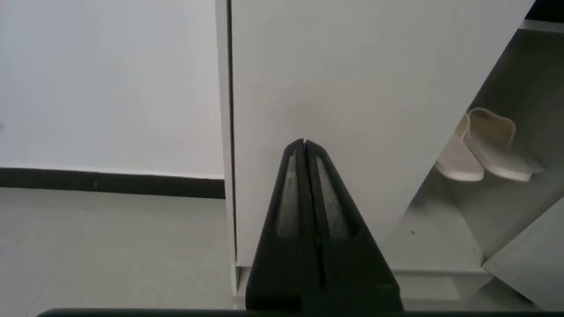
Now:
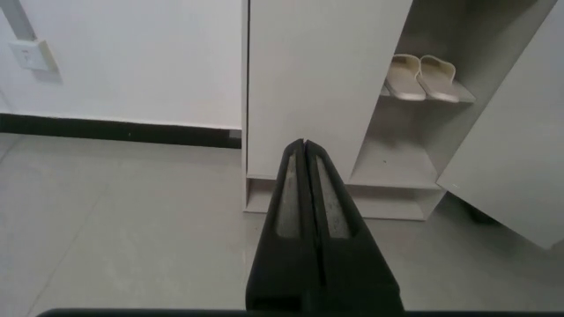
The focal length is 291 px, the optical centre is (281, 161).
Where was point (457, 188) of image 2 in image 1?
[516, 281]
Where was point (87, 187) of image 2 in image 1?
[35, 259]
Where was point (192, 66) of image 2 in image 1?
[167, 109]
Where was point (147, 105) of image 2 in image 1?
[114, 152]
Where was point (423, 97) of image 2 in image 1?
[481, 176]
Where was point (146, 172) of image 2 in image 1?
[113, 236]
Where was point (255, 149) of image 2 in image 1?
[242, 241]
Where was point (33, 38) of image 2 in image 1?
out of view
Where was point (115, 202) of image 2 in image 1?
[69, 283]
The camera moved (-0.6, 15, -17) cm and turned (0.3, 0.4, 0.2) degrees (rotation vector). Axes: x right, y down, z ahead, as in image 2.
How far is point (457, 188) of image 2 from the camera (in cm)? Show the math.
Match in image 1: (516, 281)
Lens distortion: small
Corrected for the turn = (516, 281) rotated by (-0.3, -0.4, -0.2) degrees = (514, 281)
Disparity in y = 281 - 188 = 93 px
Pixels from centre = 281 - 161 = 120 px
Depth = (focal length · move down - pixels from centre · move ahead) / disparity = (291 · 15 - 120 · (-17)) / 93 = (4365 - (-2040)) / 93 = 6405 / 93 = 68.9 cm
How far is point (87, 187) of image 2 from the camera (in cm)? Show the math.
Match in image 1: (35, 259)
Lens distortion: small
Corrected for the turn = (35, 259) rotated by (-0.3, -0.4, -0.2) degrees = (31, 262)
Disparity in y = 262 - 187 = 75 px
Pixels from centre = 262 - 161 = 101 px
Depth = (focal length · move down - pixels from centre · move ahead) / disparity = (291 · 15 - 101 · (-17)) / 75 = (4365 - (-1717)) / 75 = 6082 / 75 = 81.1 cm
